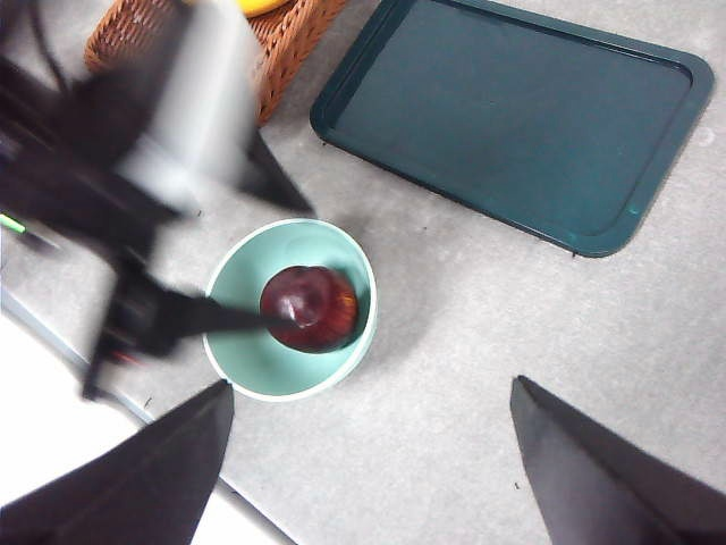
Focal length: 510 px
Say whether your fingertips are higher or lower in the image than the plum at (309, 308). lower
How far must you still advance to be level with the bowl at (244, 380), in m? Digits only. 0.186
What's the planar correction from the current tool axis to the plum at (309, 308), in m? 0.040 left, then 0.064 down
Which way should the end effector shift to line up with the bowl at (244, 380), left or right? left
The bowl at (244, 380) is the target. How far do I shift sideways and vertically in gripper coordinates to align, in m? 0.085 left, then 0.119 down
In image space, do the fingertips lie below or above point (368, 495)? above
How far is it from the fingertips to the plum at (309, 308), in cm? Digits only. 19.8
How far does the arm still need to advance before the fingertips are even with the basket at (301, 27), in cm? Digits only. 33.2
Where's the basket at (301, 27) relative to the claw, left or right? left
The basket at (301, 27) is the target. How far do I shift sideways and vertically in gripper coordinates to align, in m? 0.055 left, then 0.103 up
